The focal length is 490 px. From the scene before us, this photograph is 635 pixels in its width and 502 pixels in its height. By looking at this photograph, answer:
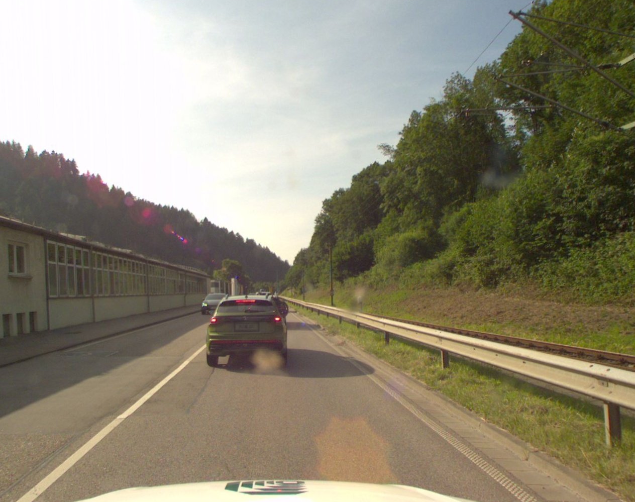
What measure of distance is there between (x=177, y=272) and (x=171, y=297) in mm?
4223

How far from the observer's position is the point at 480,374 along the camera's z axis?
24.8 feet

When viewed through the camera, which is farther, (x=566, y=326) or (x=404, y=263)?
(x=404, y=263)

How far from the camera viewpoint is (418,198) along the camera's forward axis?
78257 millimetres

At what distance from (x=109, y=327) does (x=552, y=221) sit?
76.3 ft

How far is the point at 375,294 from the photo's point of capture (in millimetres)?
57310

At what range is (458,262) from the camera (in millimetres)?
38406

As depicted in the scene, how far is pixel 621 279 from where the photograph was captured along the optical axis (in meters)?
22.5

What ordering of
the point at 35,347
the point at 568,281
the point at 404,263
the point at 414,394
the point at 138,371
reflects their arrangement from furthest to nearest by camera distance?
the point at 404,263 → the point at 568,281 → the point at 35,347 → the point at 138,371 → the point at 414,394

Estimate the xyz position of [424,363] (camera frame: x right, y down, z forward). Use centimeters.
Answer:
(188, 203, 900)

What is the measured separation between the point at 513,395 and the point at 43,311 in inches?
726

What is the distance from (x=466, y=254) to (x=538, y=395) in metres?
34.7

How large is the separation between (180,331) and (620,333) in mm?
15743

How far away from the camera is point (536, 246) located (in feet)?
93.2

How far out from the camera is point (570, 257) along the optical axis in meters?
27.4

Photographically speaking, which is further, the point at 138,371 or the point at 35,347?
the point at 35,347

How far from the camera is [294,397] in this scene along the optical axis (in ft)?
23.0

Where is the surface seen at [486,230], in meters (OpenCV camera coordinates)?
(10.61, -1.15, 33.23)

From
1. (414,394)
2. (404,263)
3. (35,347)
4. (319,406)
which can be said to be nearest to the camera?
(319,406)

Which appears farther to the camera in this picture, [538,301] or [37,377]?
[538,301]

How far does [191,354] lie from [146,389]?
14.4 feet

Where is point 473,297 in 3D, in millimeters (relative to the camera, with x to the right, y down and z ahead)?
(9878, 3129, 32998)

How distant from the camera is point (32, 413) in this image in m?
5.62
